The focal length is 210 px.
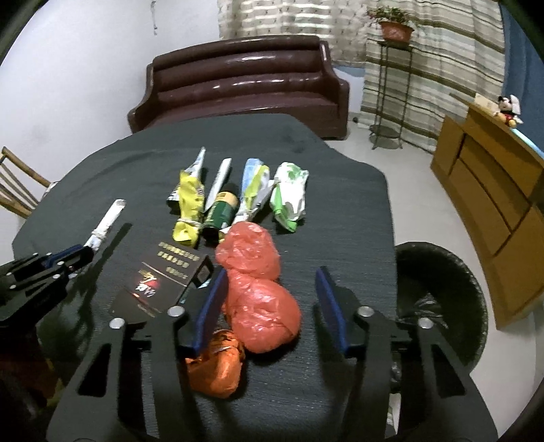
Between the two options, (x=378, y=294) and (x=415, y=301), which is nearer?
(x=378, y=294)

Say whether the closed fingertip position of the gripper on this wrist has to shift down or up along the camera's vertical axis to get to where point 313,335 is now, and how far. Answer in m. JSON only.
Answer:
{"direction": "down", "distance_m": 0.042}

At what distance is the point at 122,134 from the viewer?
157.2 centimetres

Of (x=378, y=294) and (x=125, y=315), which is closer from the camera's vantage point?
(x=125, y=315)

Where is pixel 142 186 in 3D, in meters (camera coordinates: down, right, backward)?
(-0.052, -0.200, -0.274)

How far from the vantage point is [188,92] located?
166.3 centimetres

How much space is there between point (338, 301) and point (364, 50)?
7.732ft

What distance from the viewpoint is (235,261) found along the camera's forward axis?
126 millimetres

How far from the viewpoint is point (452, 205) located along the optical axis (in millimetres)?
1033

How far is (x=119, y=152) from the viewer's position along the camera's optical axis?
412 mm

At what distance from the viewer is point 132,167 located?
32.9cm

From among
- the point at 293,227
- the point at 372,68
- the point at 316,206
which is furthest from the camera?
the point at 372,68

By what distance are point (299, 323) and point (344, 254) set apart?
3.20 inches

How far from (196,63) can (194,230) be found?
2.21 metres

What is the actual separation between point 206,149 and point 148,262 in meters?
0.25

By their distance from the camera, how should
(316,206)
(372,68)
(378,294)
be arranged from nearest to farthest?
1. (378,294)
2. (316,206)
3. (372,68)

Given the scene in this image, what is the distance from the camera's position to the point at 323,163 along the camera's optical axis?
28.3cm

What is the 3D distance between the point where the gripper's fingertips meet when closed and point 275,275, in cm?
0.2

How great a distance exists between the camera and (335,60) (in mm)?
1625

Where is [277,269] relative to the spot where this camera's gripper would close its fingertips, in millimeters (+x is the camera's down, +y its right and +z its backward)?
(-5, 2, -4)

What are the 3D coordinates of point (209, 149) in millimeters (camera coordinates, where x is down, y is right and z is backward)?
(-125, -110, -342)

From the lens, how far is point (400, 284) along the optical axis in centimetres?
30.6

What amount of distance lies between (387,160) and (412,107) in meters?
0.66

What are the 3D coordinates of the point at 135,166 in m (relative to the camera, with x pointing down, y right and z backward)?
(-0.104, -0.262, -0.331)

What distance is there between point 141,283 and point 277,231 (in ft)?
0.42

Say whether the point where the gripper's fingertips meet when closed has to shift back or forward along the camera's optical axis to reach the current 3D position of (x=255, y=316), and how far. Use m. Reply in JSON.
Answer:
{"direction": "back", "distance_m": 0.023}

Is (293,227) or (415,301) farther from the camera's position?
(415,301)
